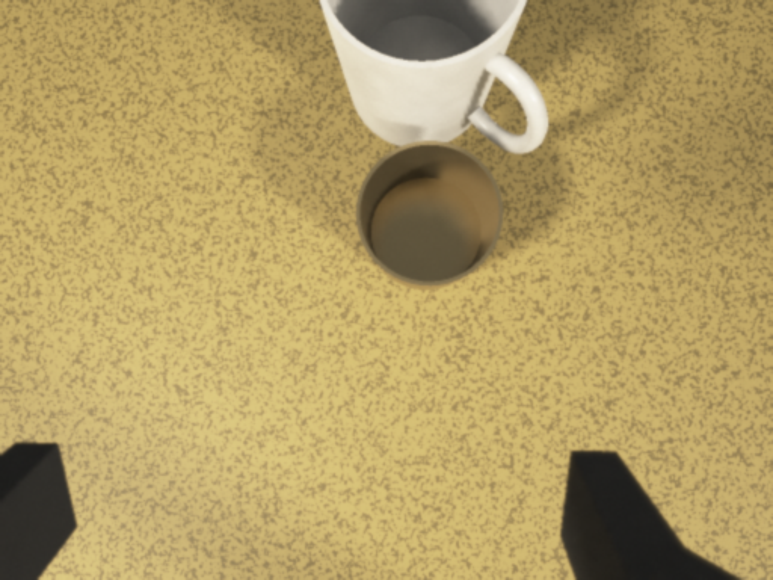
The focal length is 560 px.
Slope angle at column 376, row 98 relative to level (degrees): 88
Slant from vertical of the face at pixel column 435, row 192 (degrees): 90
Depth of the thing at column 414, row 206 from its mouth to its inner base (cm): 6
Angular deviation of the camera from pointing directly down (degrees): 5
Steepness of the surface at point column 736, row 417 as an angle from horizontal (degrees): 0
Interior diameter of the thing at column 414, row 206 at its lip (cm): 7
